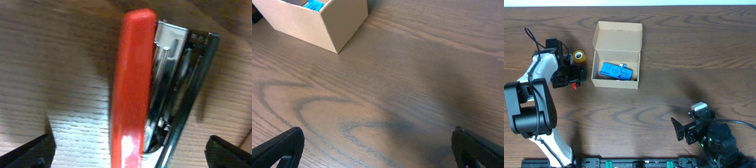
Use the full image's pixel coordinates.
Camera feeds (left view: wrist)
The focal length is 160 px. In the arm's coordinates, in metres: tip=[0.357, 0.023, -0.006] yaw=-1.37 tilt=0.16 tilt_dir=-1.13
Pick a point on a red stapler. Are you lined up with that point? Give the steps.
Red stapler: at (139, 92)
Going straight down, the gripper lands at: (126, 143)
Offset right in the image ~ 0.004 m
Offset up in the image ~ 0.040 m
Image right, in the arm's axes = (cos(yaw), sin(yaw)) = (cos(-1.37), sin(-1.37)) = (0.199, -0.980)
Image up, in the arm's axes = (-sin(yaw), cos(yaw)) = (0.980, 0.199)
Move = offset right * image right + offset up * image up = 0.004 * (0.199, -0.980) + 0.040 * (0.980, 0.199) = (0.040, 0.004) m
Goal = tip + move = (0.357, 0.023) + (0.040, 0.004) = (0.397, 0.027) m
Distance to move = sqrt(0.040**2 + 0.004**2) = 0.040 m
Lined up (within 0.02 m)? 0.040 >= 0.02, so no
